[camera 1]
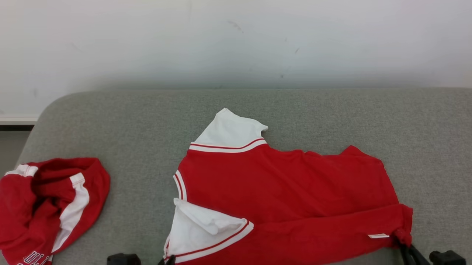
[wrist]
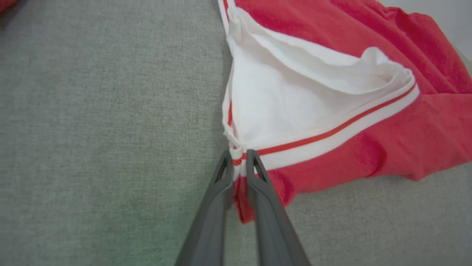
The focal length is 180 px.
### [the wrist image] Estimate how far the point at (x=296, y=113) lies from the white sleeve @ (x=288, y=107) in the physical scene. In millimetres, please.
About 8 millimetres

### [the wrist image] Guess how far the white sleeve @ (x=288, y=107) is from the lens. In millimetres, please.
About 123 millimetres

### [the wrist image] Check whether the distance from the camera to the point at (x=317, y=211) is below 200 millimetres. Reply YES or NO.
YES

